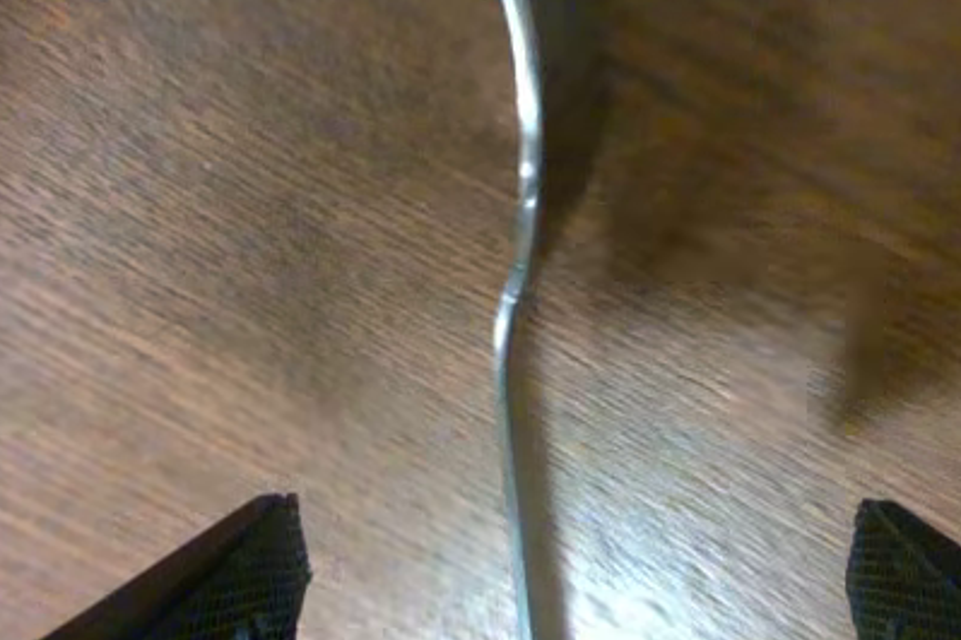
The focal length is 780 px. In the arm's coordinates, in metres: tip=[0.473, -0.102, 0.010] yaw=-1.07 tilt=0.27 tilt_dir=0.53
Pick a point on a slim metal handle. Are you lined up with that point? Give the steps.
Slim metal handle: pixel (506, 369)
Going straight down, the gripper lands at: (569, 471)
Offset right in the picture ≈ -0.009 m
Offset up in the picture ≈ 0.015 m
Picture right, in the arm's axes = (cos(yaw), sin(yaw)) = (cos(-1.07), sin(-1.07)) = (0.480, -0.877)
Picture up, in the arm's axes = (-sin(yaw), cos(yaw)) = (0.877, 0.480)
Move = offset right × picture right + offset up × picture up = -0.009 × (0.480, -0.877) + 0.015 × (0.877, 0.480) = (0.009, 0.015) m
Target = tip + move = (0.473, -0.102) + (0.009, 0.015) = (0.482, -0.087) m
Length of the move = √(0.009² + 0.015²) = 0.017 m
Lined up (within 0.02 m)? 0.017 < 0.02, so yes
